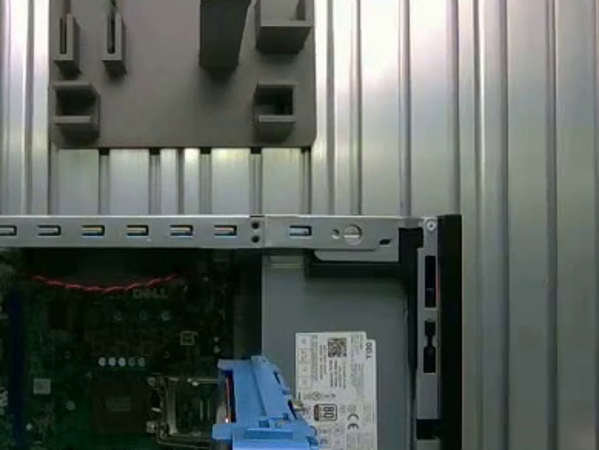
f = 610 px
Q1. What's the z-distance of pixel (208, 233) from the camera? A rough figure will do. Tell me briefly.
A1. About 0.30 m.

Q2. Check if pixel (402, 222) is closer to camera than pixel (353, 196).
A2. Yes.

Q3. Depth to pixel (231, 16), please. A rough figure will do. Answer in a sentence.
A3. It's roughly 0.37 m from the lens.

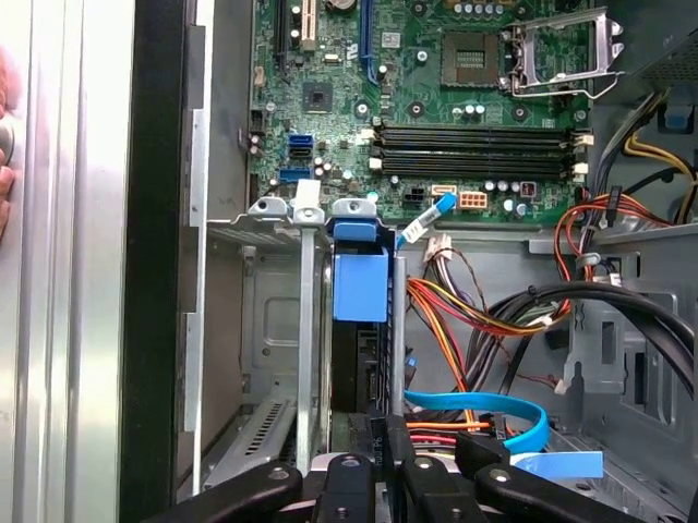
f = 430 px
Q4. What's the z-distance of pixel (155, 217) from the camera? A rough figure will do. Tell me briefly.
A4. About 0.16 m.

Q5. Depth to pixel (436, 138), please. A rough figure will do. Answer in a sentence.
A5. It's roughly 0.31 m from the lens.

